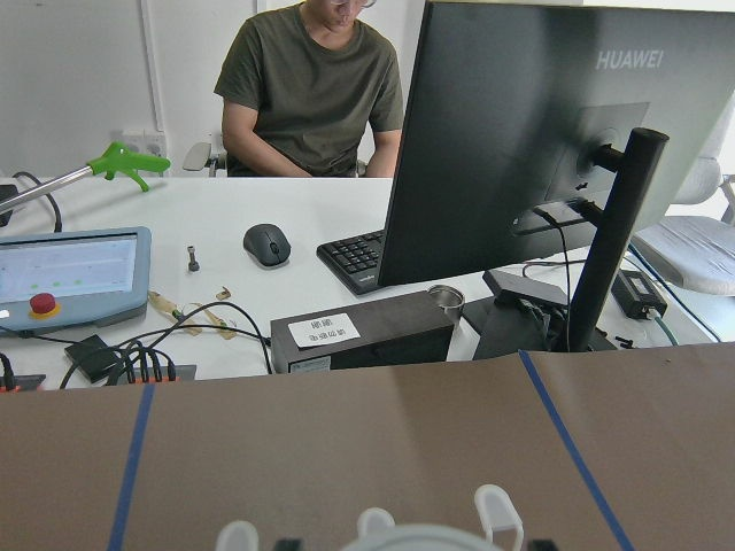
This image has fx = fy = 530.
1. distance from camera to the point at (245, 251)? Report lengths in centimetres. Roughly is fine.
Its depth is about 91 centimetres.
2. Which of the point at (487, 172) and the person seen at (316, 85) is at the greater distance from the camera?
Looks like the person seen at (316, 85).
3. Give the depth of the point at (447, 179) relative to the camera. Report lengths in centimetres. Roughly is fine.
I'd estimate 57 centimetres.
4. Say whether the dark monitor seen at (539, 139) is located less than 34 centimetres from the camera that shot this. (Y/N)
N
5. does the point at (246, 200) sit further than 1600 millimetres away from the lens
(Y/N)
N
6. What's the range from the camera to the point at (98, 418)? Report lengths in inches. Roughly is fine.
I'd estimate 19 inches.
